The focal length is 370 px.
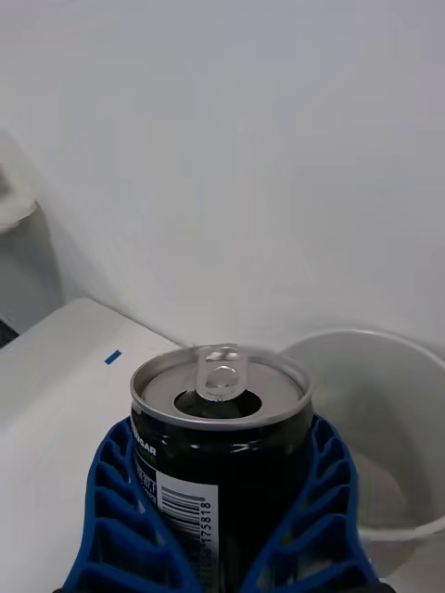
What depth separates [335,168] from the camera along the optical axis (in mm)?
321

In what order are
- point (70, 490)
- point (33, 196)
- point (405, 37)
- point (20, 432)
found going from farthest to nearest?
point (33, 196) > point (20, 432) > point (70, 490) > point (405, 37)

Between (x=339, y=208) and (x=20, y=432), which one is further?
(x=20, y=432)

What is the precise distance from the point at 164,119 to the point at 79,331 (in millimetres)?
541

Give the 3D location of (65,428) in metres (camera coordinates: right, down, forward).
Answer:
(-0.260, 0.220, 0.615)

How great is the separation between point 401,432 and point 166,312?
44.0 centimetres

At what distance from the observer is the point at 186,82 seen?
0.364 meters

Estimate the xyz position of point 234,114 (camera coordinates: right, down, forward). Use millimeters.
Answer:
(15, -180, 352)

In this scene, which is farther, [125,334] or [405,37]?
[125,334]

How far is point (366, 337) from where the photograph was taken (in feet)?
1.286

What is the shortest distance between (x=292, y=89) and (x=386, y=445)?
1.349 ft

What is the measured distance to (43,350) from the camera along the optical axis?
77.5 centimetres

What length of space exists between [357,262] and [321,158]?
107 mm

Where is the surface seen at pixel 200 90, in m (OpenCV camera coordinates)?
(-0.018, -0.208, 0.360)

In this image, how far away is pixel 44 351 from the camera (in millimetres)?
772

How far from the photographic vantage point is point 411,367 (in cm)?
37.0

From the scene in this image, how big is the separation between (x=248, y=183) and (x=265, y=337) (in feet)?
0.794

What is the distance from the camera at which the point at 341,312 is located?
0.416 metres

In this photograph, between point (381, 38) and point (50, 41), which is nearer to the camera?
point (381, 38)

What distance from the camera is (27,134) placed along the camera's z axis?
1.971ft

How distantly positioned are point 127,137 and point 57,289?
66.8 centimetres

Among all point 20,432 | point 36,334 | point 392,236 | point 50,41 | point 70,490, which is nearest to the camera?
point 392,236

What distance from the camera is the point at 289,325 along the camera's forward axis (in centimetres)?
49.3
